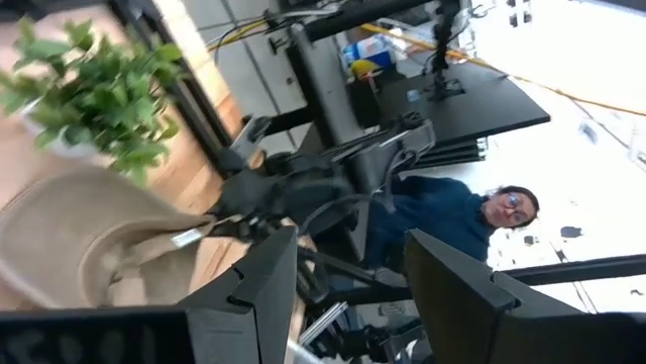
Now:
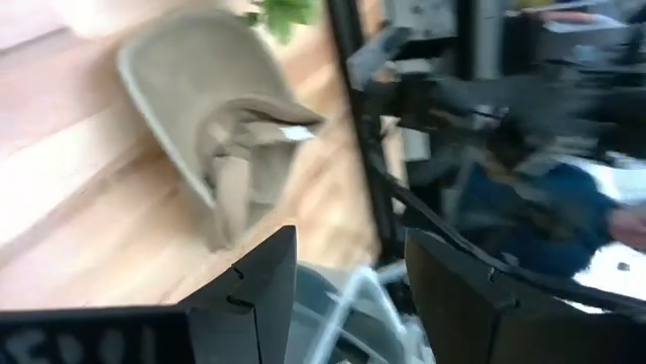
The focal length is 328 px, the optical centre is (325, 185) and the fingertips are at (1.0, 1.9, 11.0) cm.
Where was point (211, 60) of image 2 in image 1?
[86, 206]
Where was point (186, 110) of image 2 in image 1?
[69, 255]
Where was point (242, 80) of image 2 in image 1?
[121, 210]
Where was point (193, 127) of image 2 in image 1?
[79, 267]
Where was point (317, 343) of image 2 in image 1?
out of view
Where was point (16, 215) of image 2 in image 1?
out of view
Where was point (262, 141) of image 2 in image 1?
[150, 256]
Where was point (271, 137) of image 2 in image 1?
[159, 250]
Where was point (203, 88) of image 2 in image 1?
[84, 230]
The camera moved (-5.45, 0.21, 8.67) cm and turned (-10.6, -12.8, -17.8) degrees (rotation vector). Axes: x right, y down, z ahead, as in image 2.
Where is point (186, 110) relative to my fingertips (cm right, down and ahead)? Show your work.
Same point in image 1: (69, 255)
Lens distortion: small
With the camera's turn undone = (69, 255) rotated by (10.6, 12.8, 17.8) degrees = (171, 129)
Parallax in y = 129 - 110 = 19 px
Pixels from centre = 129 - 185 = -56 px
Depth = (focal length × move down - pixels from centre × move ahead) / parallax = (328 × 0.21 - (-56) × 8.67) / 19 = (68.88 - (-485.52)) / 19 = 554.4 / 19 = 29.2 cm
Right of the camera = (x - centre x) × depth / focal length = (186 - 325) × 29.2 / 328 = -12.4 cm
Down from the camera = (y - centre y) × depth / focal length = (110 - 185) × 29.2 / 328 = -6.7 cm
From the fingertips = (right, down, depth) - fingertips = (-12.4, -6.7, 29.2) - (1.0, 1.9, 11.0) = (-13.4, -8.6, 18.2) cm
Is that point where the fingertips would close? no
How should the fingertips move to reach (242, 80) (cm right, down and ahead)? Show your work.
Same point in image 1: (121, 210)
Lens distortion: small, but there's too little parallax to triangulate reliably
Depth by eye ≈ 31.6 cm
Right of the camera = (x - centre x) × depth / focal length = (242 - 325) × 31.6 / 328 = -8.0 cm
Down from the camera = (y - centre y) × depth / focal length = (80 - 185) × 31.6 / 328 = -10.1 cm
From the fingertips = (right, down, depth) - fingertips = (-8.0, -10.1, 31.6) - (1.0, 1.9, 11.0) = (-9.0, -12.0, 20.6) cm
Is that point where the fingertips would close? no
